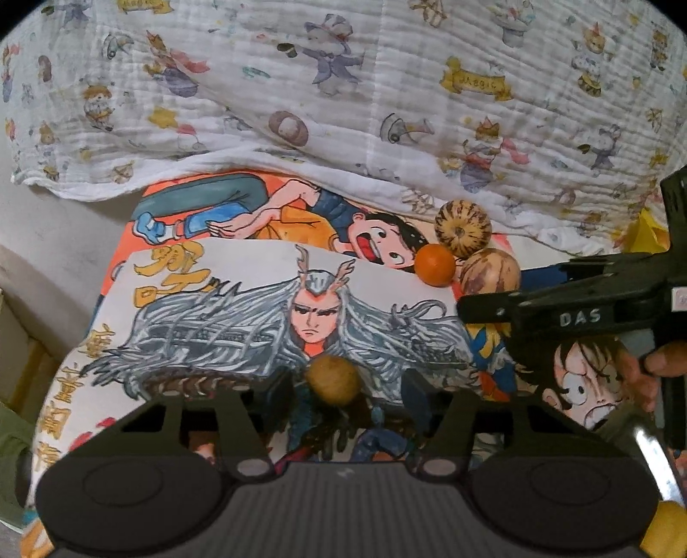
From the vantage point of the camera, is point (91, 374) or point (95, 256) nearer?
point (91, 374)

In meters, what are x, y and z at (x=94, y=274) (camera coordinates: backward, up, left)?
(-0.405, 0.038, 0.420)

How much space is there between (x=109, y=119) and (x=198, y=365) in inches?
10.89

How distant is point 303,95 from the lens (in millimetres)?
228

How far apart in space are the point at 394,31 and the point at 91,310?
649 millimetres

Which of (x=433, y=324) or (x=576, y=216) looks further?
(x=576, y=216)

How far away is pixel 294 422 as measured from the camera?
14.7cm

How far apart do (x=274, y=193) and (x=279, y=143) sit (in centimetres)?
4.9

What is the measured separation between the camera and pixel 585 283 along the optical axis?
0.135 m

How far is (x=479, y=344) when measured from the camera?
213 millimetres

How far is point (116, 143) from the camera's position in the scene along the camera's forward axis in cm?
23.7

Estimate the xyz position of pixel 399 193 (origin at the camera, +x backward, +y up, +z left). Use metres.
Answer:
(-0.283, 0.097, -0.049)

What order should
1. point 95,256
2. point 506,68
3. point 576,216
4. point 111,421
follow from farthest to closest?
point 95,256 > point 576,216 > point 506,68 > point 111,421

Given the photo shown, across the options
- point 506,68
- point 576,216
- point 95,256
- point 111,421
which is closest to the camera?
point 111,421

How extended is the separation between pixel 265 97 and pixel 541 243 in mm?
345

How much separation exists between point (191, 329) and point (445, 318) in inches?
6.73

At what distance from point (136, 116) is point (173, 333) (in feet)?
0.770

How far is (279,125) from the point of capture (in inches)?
9.75

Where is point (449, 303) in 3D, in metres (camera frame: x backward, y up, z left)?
(-0.236, -0.005, -0.079)

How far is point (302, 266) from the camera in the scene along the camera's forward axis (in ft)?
0.724

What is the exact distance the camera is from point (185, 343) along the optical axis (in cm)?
16.3

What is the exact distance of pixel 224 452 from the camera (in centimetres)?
6.3

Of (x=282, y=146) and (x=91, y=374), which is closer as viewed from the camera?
(x=91, y=374)
